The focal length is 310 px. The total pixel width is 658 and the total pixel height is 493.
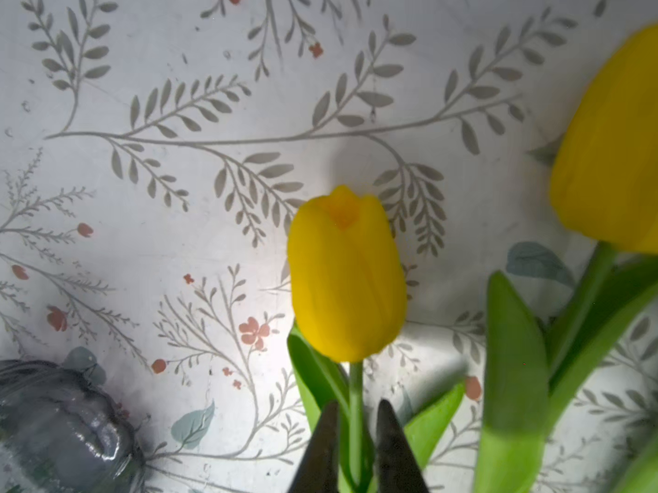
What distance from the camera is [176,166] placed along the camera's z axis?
11.1cm

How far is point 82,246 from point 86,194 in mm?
20

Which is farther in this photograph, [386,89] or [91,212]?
[91,212]

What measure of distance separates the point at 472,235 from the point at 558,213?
0.03 meters

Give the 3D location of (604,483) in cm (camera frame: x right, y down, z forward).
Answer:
(9.7, 7.8, 10.1)

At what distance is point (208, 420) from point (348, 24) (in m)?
0.15

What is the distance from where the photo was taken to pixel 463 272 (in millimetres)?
95

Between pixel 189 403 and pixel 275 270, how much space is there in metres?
0.07

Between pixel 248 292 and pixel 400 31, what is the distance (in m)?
0.09

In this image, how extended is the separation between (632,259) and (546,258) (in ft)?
0.07

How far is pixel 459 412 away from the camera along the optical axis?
108 mm

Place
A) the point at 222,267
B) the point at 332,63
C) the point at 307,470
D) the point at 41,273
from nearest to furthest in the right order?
the point at 307,470 < the point at 332,63 < the point at 222,267 < the point at 41,273

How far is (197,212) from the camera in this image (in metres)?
0.11

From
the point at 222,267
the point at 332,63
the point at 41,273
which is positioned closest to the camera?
the point at 332,63

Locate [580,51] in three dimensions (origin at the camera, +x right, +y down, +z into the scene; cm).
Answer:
(6.5, -4.7, 7.2)

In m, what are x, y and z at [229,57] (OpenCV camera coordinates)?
(-0.029, -0.054, 0.097)

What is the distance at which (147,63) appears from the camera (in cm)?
10.4

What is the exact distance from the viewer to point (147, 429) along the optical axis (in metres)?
0.15

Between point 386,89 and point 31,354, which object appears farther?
point 31,354

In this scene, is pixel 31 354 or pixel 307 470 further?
pixel 31 354

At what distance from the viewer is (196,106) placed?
10.4cm

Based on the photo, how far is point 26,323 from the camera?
153 millimetres

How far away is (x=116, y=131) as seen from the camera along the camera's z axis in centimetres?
11.3
